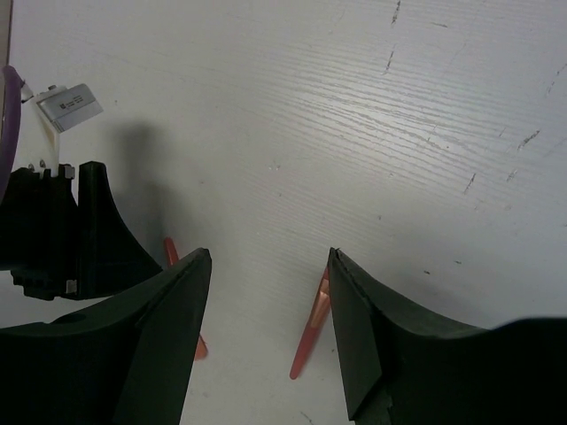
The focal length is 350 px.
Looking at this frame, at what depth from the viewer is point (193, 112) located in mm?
312

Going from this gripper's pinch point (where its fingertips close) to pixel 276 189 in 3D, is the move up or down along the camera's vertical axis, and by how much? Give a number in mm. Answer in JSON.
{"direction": "up", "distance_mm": 40}

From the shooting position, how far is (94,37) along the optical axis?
34.9 centimetres

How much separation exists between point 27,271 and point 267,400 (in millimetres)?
219

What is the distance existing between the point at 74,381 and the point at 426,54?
26.6 centimetres

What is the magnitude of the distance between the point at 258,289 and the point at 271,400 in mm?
101

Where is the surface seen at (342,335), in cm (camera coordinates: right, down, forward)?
(1.9, 3.9, 11.4)

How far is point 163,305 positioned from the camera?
0.092m

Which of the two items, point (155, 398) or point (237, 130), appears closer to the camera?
point (155, 398)

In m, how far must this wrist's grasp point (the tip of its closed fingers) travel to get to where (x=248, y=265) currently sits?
0.158

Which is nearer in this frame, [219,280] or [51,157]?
[51,157]

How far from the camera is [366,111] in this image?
25.7cm

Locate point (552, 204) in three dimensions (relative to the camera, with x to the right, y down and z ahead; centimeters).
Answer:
(17.2, -0.8, 21.9)

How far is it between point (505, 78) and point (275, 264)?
0.212m

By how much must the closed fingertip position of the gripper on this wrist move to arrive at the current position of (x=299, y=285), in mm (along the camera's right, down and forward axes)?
(19, 40, 138)

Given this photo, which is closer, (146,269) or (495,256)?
(495,256)

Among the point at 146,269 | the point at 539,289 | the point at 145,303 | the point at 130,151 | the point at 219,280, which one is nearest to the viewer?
the point at 145,303

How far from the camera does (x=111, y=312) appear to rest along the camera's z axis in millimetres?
80

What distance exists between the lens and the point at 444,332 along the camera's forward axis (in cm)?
6.4

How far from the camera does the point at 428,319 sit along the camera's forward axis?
7.7 centimetres

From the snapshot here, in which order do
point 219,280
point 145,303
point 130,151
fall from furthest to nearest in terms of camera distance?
point 130,151, point 219,280, point 145,303

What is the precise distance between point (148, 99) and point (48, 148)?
0.116 meters

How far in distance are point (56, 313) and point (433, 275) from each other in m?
0.411

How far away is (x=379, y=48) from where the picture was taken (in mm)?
250

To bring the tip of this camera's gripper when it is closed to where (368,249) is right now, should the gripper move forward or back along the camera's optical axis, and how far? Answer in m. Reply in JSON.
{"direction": "forward", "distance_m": 0.114}

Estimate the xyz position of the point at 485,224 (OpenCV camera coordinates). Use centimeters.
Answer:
(13.7, 0.5, 23.4)

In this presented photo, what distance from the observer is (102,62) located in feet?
1.140
